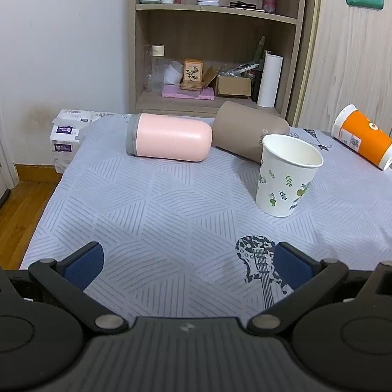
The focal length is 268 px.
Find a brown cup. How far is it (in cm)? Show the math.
Position in the image: (245, 129)
Edges: (240, 157), (258, 107)
Apparent size = √((258 - 240)² + (157 - 107)²) = 53 px
Actual size ≈ 7.9 cm
Distance from the camera = focal length · actual size / apparent size = 268 · 7.9 / 53 = 39.9 cm
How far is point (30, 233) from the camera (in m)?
1.147
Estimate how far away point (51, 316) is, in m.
0.057
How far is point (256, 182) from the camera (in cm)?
35.8
